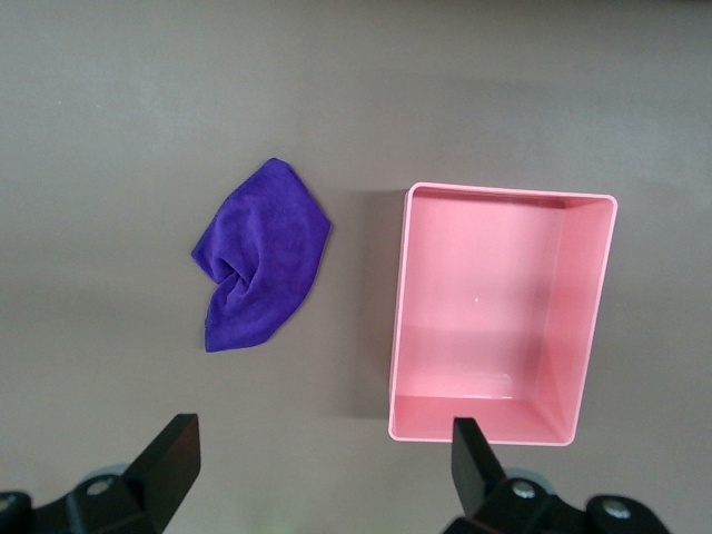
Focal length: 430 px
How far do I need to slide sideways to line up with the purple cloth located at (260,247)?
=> 114 millimeters to the left
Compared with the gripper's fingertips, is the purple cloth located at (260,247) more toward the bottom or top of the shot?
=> top
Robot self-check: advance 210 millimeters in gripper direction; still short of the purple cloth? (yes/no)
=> yes
